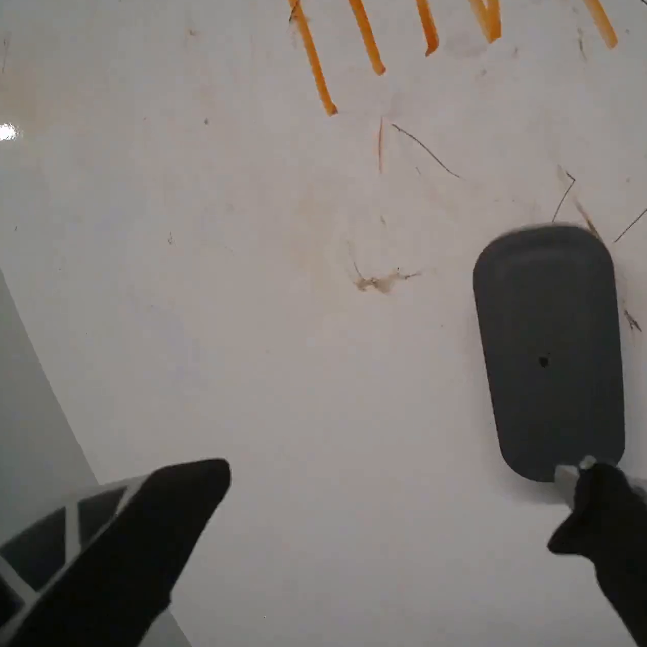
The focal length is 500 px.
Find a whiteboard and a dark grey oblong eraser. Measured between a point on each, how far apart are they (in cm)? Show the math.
Whiteboard: at (239, 280), depth ≈ 27.3 cm
Dark grey oblong eraser: at (544, 280), depth ≈ 20.6 cm
Offset in the image plane ≈ 14.7 cm
Depth offset = 27.3 - 20.6 = 6.7 cm
Total distance = √(offset in the image plane² + depth offset²) = √(14.7² + 6.7²) = 16.2 cm
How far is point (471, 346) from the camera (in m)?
0.251
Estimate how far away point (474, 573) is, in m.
0.309
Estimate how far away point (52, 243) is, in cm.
29.8
